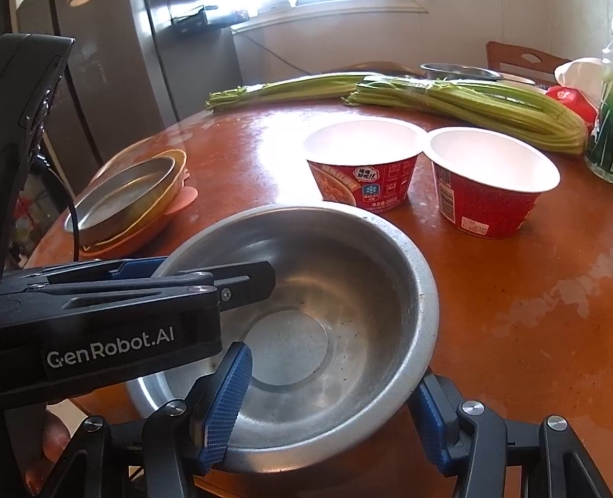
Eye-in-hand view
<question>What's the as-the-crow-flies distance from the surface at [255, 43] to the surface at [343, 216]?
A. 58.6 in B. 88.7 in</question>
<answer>A. 58.6 in</answer>
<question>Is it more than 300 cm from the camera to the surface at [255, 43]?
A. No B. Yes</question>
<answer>A. No</answer>
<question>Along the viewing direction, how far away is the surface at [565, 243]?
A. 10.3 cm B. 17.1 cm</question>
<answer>B. 17.1 cm</answer>
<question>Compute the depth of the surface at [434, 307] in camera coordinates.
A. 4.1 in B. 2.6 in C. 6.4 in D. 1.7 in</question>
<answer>A. 4.1 in</answer>
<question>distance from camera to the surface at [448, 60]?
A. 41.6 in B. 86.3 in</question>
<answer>A. 41.6 in</answer>
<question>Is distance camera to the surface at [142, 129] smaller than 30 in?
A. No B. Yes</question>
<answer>A. No</answer>
